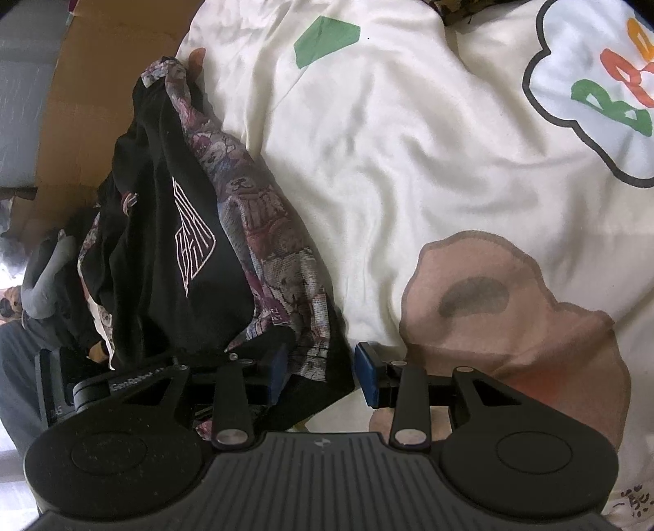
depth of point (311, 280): 17.8 centimetres.
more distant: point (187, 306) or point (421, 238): Point (187, 306).
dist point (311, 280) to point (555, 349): 13.7 centimetres.
